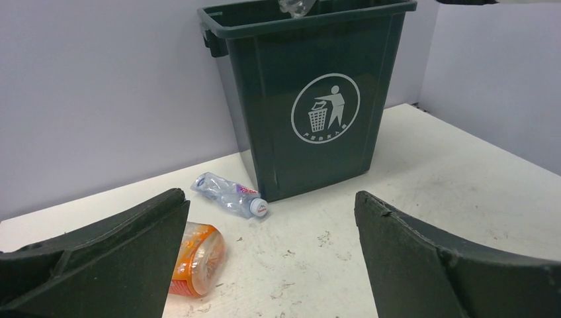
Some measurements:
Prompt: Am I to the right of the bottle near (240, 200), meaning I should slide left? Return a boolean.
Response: True

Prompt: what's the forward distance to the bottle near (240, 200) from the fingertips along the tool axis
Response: 0.216 meters.

